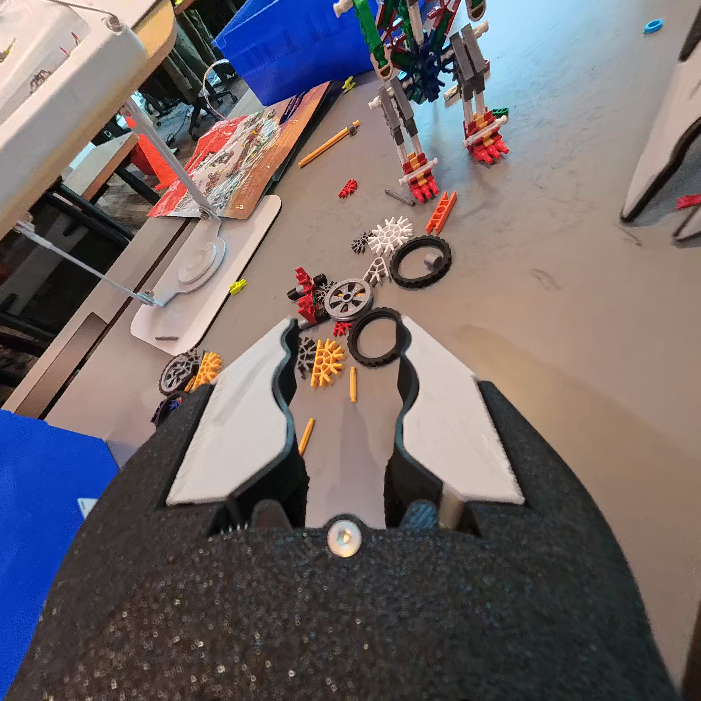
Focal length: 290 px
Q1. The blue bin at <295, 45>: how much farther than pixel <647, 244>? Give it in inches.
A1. Looks like 9.9 inches.

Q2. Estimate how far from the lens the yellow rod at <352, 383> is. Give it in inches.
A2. Approximately 7.9 inches.

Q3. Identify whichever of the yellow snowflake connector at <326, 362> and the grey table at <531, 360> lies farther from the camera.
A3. The yellow snowflake connector is further away.

